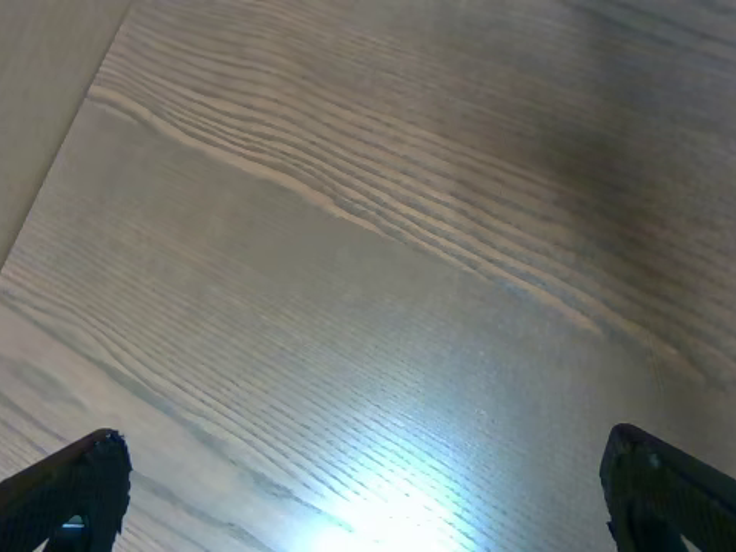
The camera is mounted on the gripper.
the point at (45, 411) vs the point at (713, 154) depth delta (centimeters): 7.4
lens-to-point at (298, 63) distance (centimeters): 38.5
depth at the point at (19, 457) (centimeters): 39.1
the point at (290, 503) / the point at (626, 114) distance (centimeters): 34.8
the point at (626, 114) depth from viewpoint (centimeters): 33.1
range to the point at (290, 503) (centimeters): 34.3
